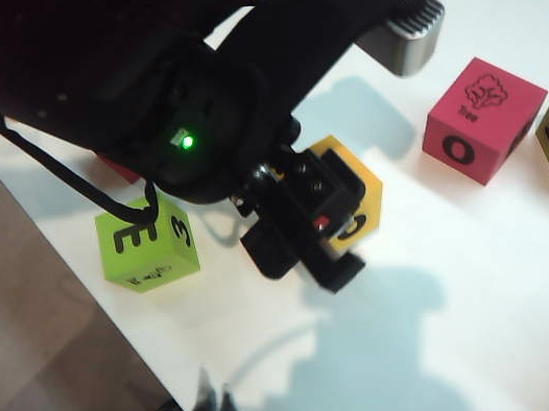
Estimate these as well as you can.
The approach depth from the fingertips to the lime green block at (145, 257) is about 0.194 m.
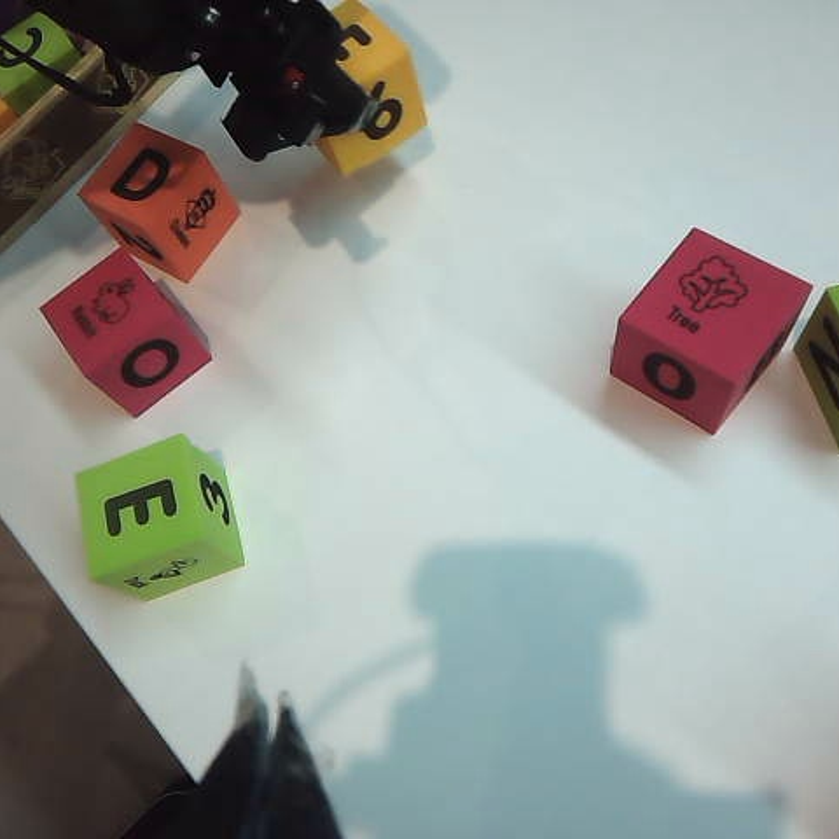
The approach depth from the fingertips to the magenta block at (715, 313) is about 0.221 m.
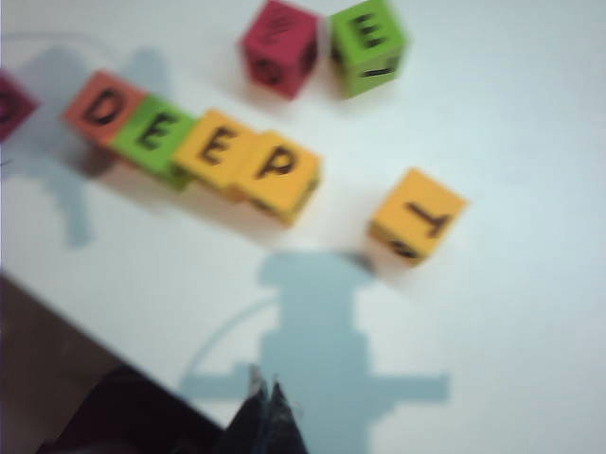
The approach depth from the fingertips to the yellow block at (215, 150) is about 0.247 m.
